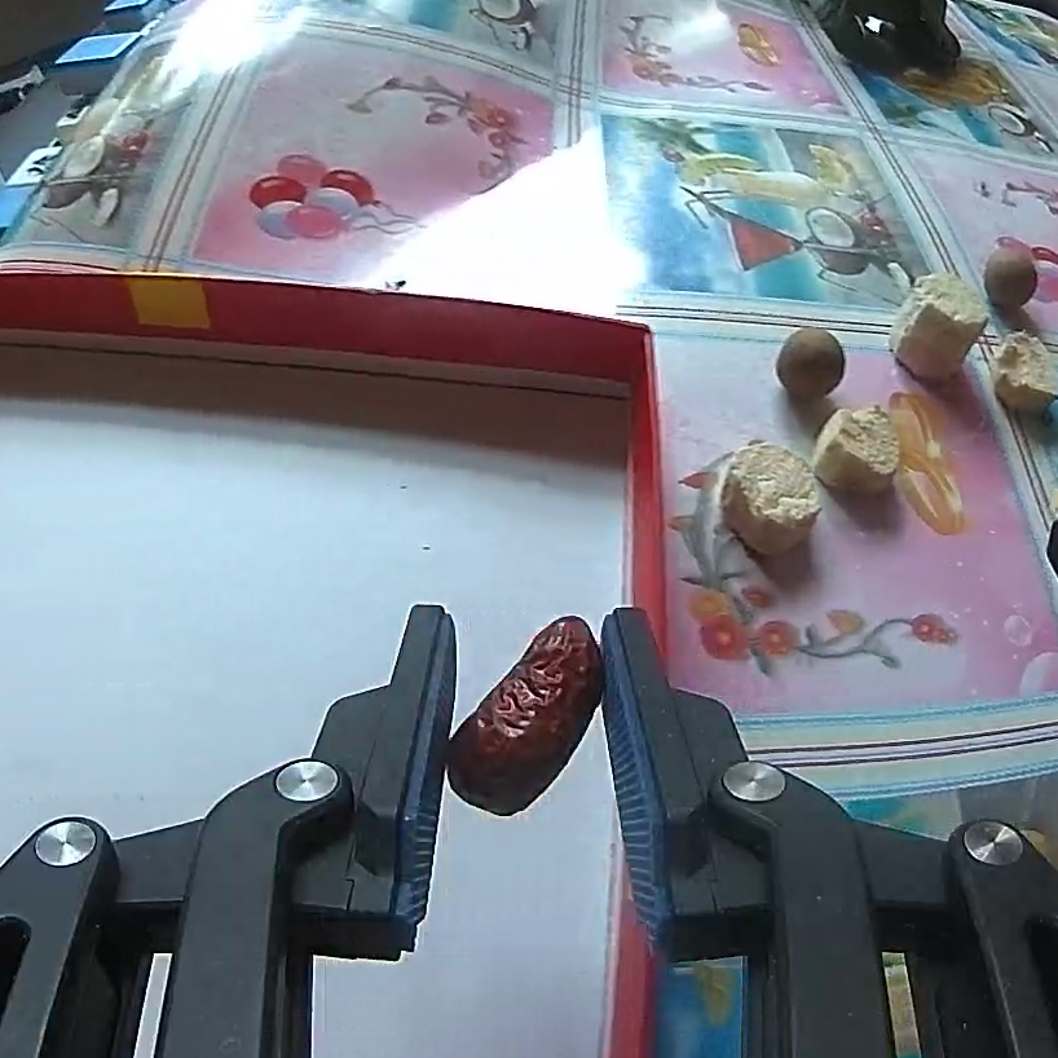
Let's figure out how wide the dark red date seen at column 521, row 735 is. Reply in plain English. About 14 mm, judging by the image.
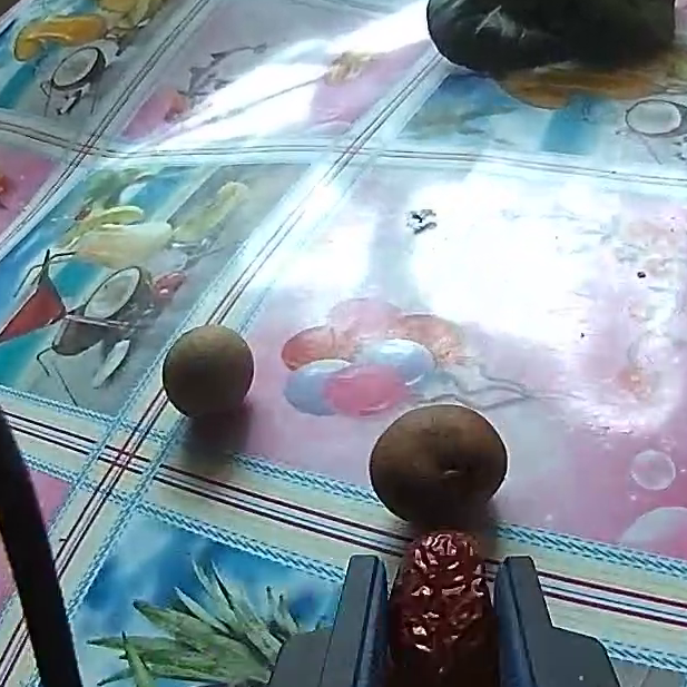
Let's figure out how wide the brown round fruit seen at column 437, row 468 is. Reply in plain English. About 24 mm, judging by the image.
